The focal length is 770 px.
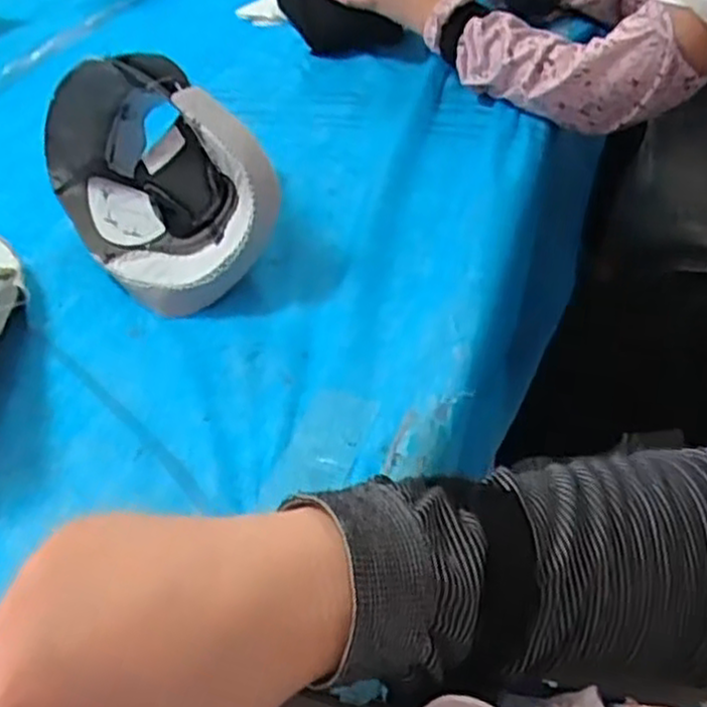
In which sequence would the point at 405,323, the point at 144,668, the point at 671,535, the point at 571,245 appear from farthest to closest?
the point at 571,245
the point at 405,323
the point at 671,535
the point at 144,668

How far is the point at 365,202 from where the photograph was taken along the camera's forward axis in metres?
0.70

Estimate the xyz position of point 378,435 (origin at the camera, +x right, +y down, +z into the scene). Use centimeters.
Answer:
(1.6, 5.2, 49.1)

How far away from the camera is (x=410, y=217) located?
68.1 cm

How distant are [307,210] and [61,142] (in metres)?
0.23

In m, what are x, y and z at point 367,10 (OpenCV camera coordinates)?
(0.016, -0.390, 0.884)

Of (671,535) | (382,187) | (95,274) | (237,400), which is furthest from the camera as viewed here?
(382,187)

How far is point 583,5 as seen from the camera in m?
1.05

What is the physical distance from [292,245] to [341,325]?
125 millimetres

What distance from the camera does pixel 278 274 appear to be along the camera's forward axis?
0.63 metres

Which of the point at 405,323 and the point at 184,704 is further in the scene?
the point at 405,323

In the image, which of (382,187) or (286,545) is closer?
(286,545)

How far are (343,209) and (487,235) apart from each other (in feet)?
0.45

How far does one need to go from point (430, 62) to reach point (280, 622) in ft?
2.62

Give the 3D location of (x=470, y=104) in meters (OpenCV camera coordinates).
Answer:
(0.129, -0.274, 0.852)

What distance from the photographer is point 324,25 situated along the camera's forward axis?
36.34 inches

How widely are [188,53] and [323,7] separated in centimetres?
20.8

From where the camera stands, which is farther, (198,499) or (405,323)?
(405,323)

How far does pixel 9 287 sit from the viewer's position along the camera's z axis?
59.8cm

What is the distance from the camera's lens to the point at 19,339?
0.59 meters

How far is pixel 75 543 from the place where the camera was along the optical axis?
0.24m

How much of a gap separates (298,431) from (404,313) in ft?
0.45

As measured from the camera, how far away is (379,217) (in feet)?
2.24
